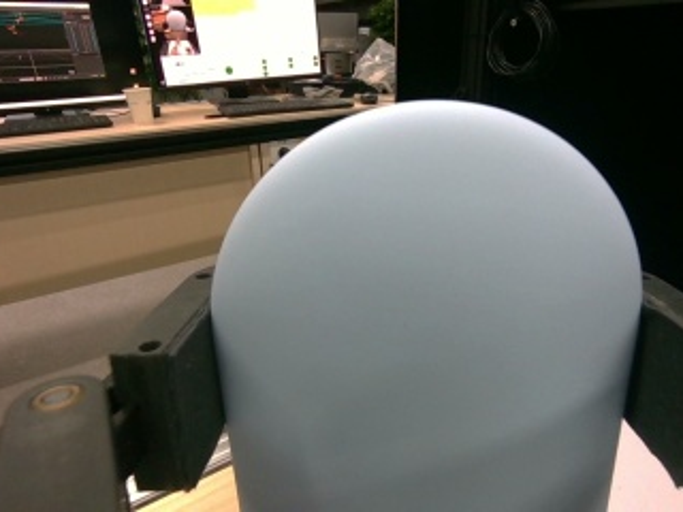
(1) is point (124, 267) behind point (568, 295) depth-wise
A: Yes
B: No
Solution: A
(2) which one is more distant the dome at (427, 299) or point (26, 182)
A: point (26, 182)
B: the dome at (427, 299)
Solution: A
(3) Which one's nearer, point (246, 404) or point (131, 62)?
A: point (246, 404)
B: point (131, 62)
Solution: A
(4) Guess how far point (22, 344) is from the lens.
A: 0.46 m
B: 0.71 m
C: 1.72 m
D: 1.11 m
Solution: C
(5) Tell me how far it is between point (22, 344) and the dome at (427, 299).
A: 2.03 m
B: 0.99 m
Solution: A
(6) What is the true 3D distance from point (246, 404) to point (410, 33)?
A: 1.28 m
B: 2.33 m
C: 4.25 m
D: 0.70 m
Solution: A
(7) What depth does the camera see point (410, 33) at?
A: 0.19 m
B: 0.65 m
C: 0.35 m
D: 1.19 m
Solution: D
